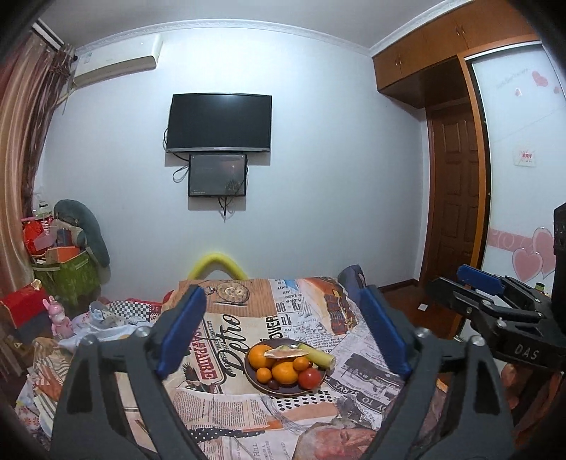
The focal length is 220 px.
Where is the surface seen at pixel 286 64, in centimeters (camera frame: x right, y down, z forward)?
(2.2, -133.4, 142.2)

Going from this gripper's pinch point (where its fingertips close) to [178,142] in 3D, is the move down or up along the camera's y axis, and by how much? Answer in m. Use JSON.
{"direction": "up", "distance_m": 0.607}

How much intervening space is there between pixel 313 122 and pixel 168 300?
1548 mm

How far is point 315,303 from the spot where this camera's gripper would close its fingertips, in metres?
0.67

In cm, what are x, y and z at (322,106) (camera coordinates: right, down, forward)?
(31.6, -98.8, 156.6)

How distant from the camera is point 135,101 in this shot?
1.15 m

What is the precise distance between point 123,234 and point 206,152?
0.86 metres

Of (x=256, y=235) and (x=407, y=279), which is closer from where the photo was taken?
(x=256, y=235)

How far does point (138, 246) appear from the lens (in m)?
1.33

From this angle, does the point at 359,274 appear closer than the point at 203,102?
No

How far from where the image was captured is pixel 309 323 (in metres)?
0.64

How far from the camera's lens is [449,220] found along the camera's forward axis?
169.4 centimetres

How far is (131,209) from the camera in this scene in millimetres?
1283

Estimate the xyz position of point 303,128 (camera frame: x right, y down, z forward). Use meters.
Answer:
(0.148, -0.760, 1.554)

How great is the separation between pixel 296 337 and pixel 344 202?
4.435ft

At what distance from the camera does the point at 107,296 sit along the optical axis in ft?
4.21

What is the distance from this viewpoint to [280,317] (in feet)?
2.25

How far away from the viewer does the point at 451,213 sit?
1670mm

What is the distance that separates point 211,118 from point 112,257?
1.26 m

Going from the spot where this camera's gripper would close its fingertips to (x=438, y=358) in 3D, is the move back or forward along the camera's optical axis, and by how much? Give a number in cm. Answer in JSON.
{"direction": "back", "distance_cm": 7.1}

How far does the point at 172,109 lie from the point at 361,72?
67.48 inches

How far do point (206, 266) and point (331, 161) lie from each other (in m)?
1.25

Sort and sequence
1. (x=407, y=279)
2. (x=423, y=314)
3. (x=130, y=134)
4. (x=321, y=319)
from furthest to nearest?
(x=407, y=279)
(x=423, y=314)
(x=130, y=134)
(x=321, y=319)

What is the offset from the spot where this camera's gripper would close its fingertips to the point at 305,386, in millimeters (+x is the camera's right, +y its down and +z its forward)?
(45, 294, 233)

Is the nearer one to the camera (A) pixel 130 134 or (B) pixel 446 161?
(A) pixel 130 134

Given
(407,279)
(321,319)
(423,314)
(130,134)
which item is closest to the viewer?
(321,319)

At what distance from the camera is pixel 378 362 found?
0.46 meters
